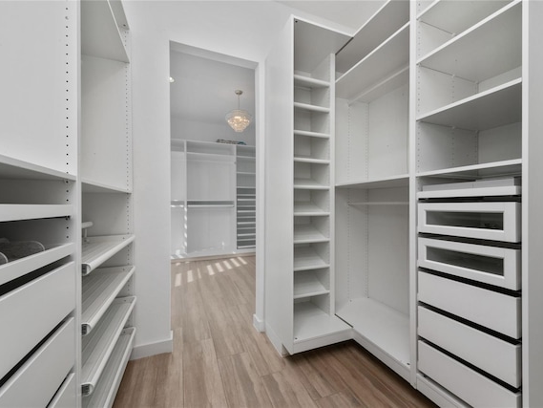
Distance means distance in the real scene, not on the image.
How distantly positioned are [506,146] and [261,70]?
184cm

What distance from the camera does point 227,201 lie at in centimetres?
487

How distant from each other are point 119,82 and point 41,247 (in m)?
1.36

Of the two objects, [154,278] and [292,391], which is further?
[154,278]

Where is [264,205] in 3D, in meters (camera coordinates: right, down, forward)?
(-0.06, 0.02, 2.06)

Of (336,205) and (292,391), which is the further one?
(336,205)

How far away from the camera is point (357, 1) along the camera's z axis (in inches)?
83.2

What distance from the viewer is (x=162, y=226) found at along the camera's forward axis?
1768mm

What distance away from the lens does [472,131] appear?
4.80ft

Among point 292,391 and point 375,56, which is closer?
point 292,391

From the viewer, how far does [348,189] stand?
7.20ft

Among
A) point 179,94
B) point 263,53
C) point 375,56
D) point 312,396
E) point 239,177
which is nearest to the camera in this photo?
point 312,396

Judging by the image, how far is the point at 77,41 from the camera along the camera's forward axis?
0.92 metres

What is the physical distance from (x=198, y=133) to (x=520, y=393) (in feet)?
17.5

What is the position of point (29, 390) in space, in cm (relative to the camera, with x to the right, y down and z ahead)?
(-61, 47, 62)

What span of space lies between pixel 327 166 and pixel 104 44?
166cm

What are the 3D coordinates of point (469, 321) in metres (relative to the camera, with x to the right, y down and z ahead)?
(0.89, 0.53, 1.03)

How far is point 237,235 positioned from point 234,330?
9.26ft

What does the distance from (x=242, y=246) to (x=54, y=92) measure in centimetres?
421

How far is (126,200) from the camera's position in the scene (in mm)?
1663

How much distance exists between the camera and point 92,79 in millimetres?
1570

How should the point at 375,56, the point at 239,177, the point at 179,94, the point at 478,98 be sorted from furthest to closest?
the point at 239,177 → the point at 179,94 → the point at 375,56 → the point at 478,98

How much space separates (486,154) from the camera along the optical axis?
1421 mm
